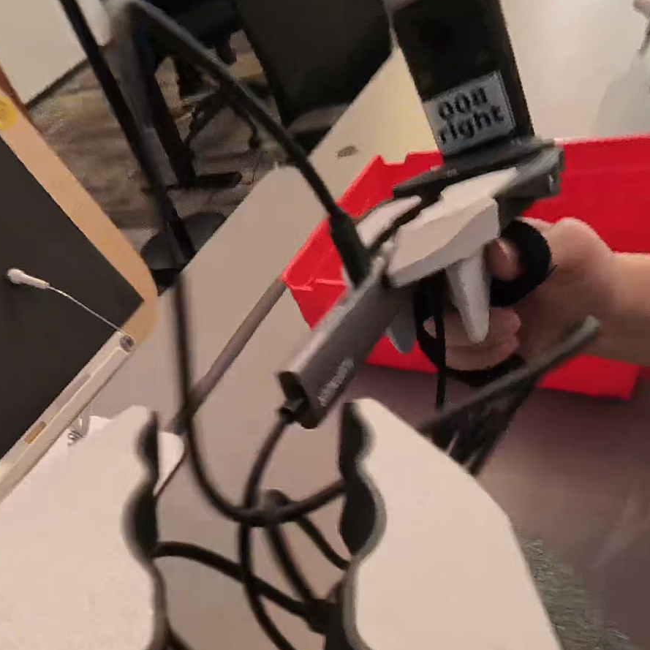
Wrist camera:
The spot at pixel column 442, row 185 and the spot at pixel column 271, row 163: which of them is farther from the lens? The spot at pixel column 271, row 163
Camera-to-spot at pixel column 80, row 547 range, in cm? About 7.8 cm
Relative to the camera, is the spot at pixel column 188, row 177 farther off than the spot at pixel column 199, row 53? Answer yes or no. Yes
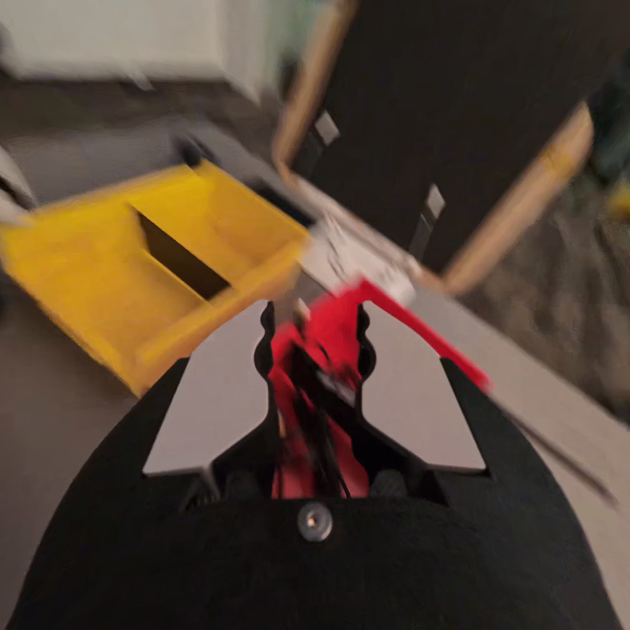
The spot at pixel column 214, row 94 and the spot at pixel column 482, row 368: which of them is farther from the lens? The spot at pixel column 214, row 94
Camera-to-spot at pixel column 589, row 428 range, in cm? About 48.2 cm
Relative to the camera, is the spot at pixel column 176, row 44 farther off than the spot at pixel column 101, row 11? Answer yes or no. Yes
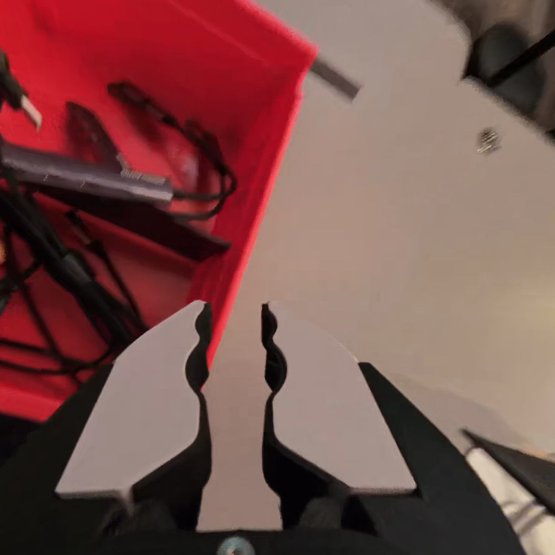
The spot at pixel column 471, row 227 and the spot at pixel column 78, row 484: which of them is farther from the lens? The spot at pixel column 471, row 227
Camera-to-spot at pixel column 481, row 253 range, in cm? About 48.4 cm
Relative to the camera, is the spot at pixel column 31, row 5 farther off than the spot at pixel column 184, row 442? Answer yes or no. Yes
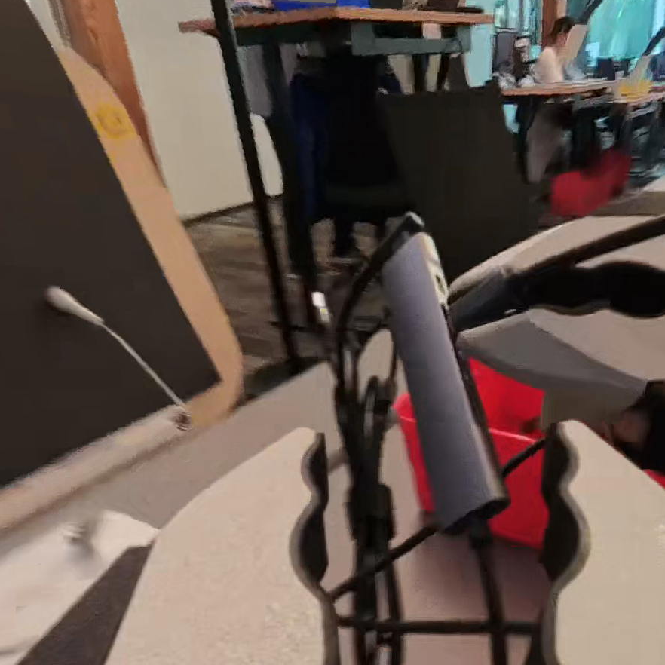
The spot at pixel column 350, row 161 and the spot at pixel column 59, row 361: which of them is farther from the lens? The spot at pixel column 350, row 161
Camera-to-spot at pixel column 355, row 150 range, in cm? About 324.8 cm
Relative to the camera, is the spot at pixel column 341, row 115 farther off than the spot at pixel column 35, row 586? Answer yes or no. Yes
